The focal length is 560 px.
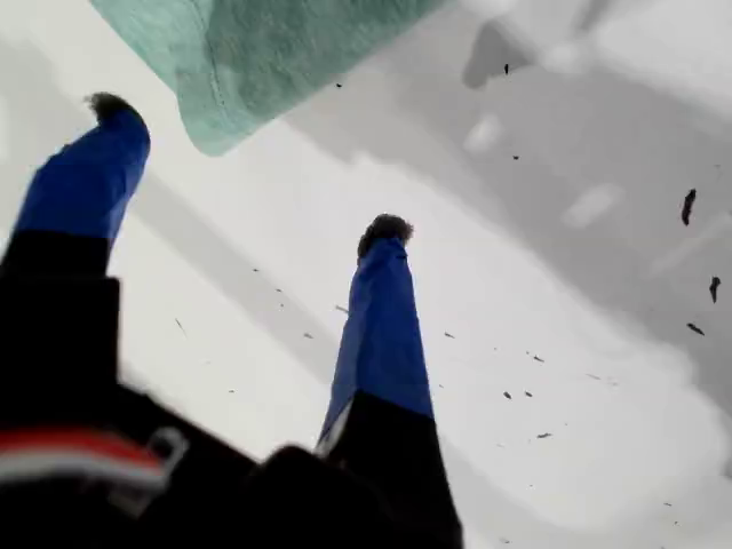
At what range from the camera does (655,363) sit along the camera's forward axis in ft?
0.621

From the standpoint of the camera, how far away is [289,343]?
268mm

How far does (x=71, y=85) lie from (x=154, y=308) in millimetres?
121

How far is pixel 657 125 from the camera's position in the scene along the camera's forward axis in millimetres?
140

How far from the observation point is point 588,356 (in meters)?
0.197

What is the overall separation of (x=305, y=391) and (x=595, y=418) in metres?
0.139

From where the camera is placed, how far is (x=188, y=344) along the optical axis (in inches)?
12.28

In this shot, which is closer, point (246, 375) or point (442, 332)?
point (442, 332)

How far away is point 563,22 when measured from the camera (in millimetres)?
133

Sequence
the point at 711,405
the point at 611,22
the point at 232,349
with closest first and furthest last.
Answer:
the point at 611,22, the point at 711,405, the point at 232,349

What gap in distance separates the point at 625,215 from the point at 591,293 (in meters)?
0.031

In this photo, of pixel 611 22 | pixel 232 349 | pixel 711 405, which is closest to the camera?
pixel 611 22

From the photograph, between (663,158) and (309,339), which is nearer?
(663,158)

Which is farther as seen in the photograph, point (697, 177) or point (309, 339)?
point (309, 339)

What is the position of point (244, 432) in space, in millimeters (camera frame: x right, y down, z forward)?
(-73, 98, 349)

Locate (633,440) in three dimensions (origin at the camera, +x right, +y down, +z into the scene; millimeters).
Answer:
(104, 64, 218)

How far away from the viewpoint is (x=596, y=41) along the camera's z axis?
13.3 cm

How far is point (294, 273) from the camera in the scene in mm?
234

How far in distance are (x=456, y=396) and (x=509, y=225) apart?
92 millimetres

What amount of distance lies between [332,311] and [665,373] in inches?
4.94

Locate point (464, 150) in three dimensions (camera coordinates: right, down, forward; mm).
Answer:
(30, -36, 164)

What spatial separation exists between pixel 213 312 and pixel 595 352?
0.584 feet

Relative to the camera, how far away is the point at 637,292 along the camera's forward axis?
17.3 centimetres
